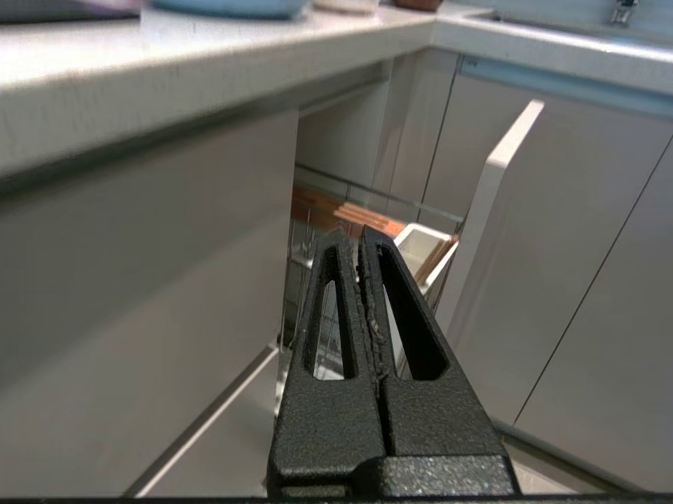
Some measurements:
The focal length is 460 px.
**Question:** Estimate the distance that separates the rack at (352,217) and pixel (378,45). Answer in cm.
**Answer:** About 24.6 cm, straight-line.

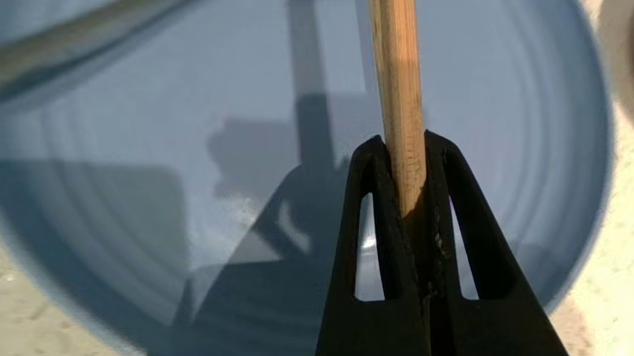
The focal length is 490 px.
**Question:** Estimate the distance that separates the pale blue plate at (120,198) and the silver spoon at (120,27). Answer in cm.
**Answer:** About 5.2 cm, straight-line.

